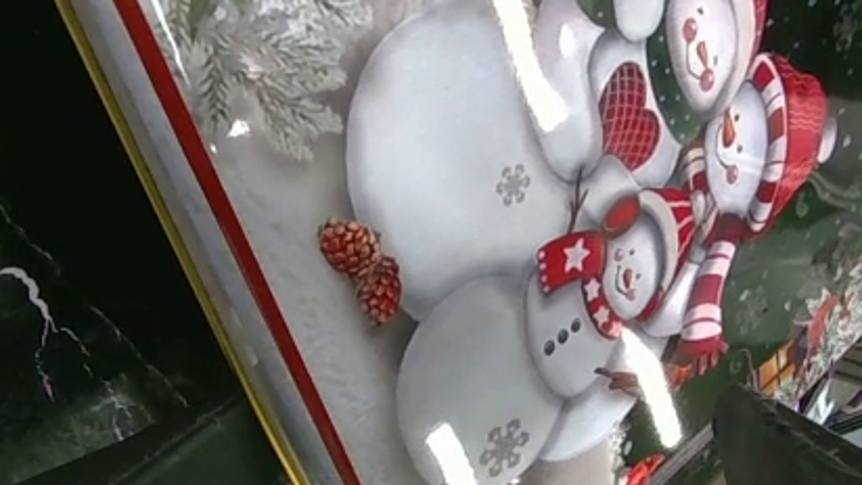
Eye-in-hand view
<question>What is the distance between the camera and the tray seen at (492, 90), in millimetres?</question>
<answer>120 mm</answer>
